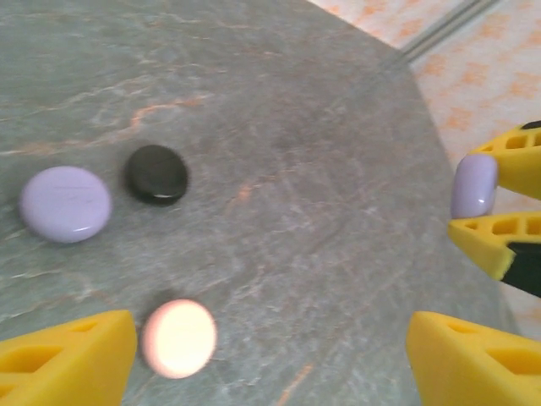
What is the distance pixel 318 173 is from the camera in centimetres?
40.1

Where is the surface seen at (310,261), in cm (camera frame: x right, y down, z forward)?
(4.5, 5.9, 34.1)

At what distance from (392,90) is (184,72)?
0.458 metres

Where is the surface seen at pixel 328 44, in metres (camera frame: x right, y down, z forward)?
(0.101, -0.259, 0.539)

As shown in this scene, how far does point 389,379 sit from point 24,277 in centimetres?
34.8

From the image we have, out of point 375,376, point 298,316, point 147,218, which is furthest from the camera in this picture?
point 375,376

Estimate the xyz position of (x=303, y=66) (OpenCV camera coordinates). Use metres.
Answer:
(0.052, -0.193, 0.466)

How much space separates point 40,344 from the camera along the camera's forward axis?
69 mm

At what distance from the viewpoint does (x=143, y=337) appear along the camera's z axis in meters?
0.212

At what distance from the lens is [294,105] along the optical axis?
42.0 cm

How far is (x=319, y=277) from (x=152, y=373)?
0.184 meters

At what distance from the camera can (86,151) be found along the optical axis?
24.0cm

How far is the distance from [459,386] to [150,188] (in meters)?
0.218

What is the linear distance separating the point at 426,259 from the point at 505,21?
536mm

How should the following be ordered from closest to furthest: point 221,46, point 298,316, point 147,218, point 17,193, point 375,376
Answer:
point 17,193 → point 147,218 → point 298,316 → point 375,376 → point 221,46

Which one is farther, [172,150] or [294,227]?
[294,227]

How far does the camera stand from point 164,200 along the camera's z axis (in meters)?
0.247

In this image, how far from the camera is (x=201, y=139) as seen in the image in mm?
309

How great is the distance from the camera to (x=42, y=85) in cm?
23.7

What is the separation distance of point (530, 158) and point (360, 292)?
0.743 ft

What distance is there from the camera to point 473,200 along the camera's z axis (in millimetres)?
183

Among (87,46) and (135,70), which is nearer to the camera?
(87,46)
